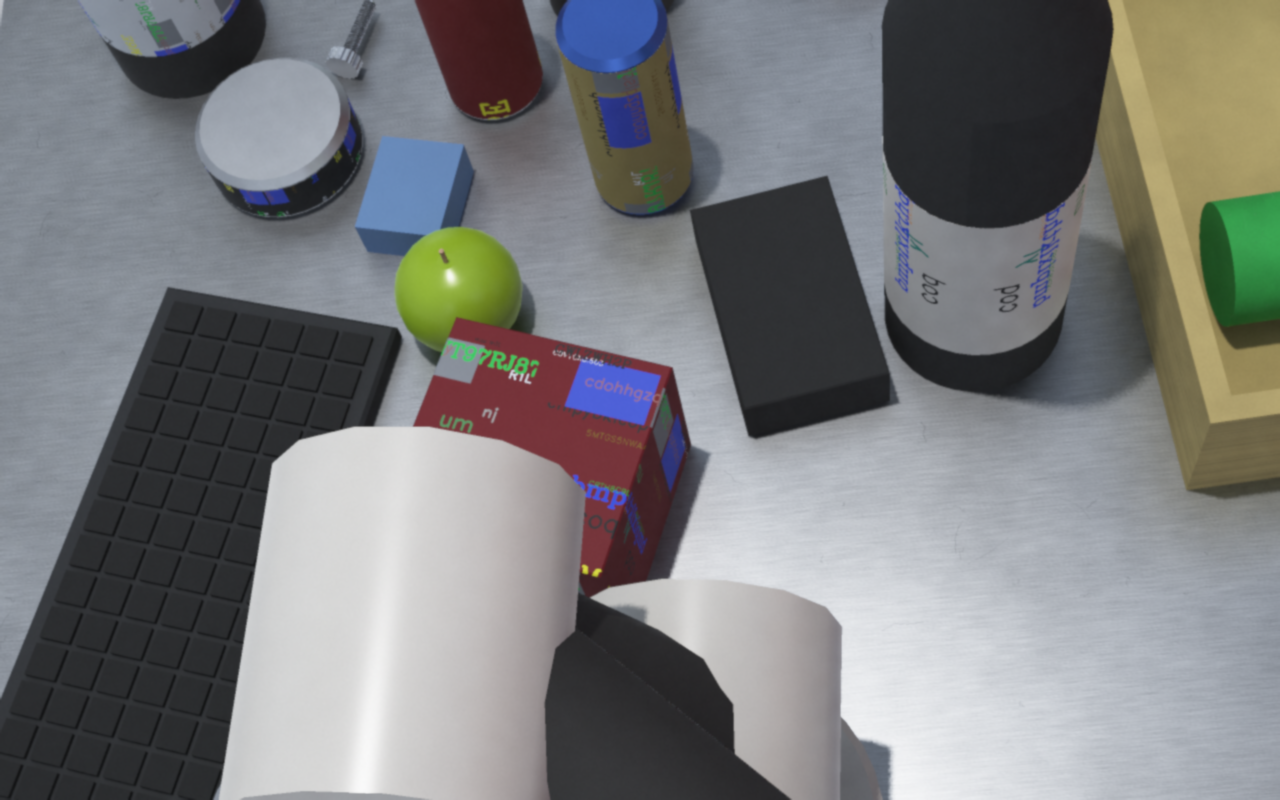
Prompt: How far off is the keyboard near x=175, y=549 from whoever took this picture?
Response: 35.3 inches

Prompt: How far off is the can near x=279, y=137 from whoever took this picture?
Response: 38.2 inches

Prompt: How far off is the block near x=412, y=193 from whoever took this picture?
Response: 37.7 inches

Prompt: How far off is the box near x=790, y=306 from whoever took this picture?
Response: 35.2 inches

